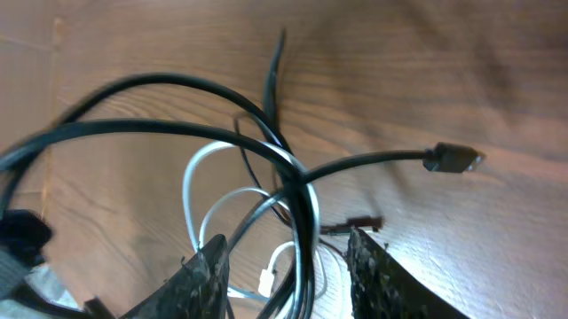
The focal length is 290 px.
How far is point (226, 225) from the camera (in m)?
0.352
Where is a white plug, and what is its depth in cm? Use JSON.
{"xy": [267, 276], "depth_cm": 31.3}
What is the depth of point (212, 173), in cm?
36.8
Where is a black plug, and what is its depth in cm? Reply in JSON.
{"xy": [454, 159], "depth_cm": 20.7}
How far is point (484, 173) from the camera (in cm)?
19.7
